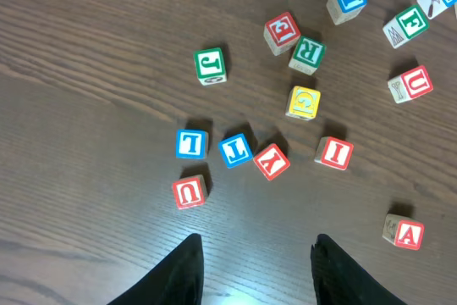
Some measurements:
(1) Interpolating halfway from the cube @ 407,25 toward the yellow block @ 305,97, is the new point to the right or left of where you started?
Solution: Left.
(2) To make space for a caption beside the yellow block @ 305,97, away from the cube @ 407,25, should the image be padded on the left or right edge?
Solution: Left.
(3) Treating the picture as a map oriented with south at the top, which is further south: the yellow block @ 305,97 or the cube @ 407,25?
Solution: The cube.
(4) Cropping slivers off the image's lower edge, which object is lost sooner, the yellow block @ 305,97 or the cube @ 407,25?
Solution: The yellow block.
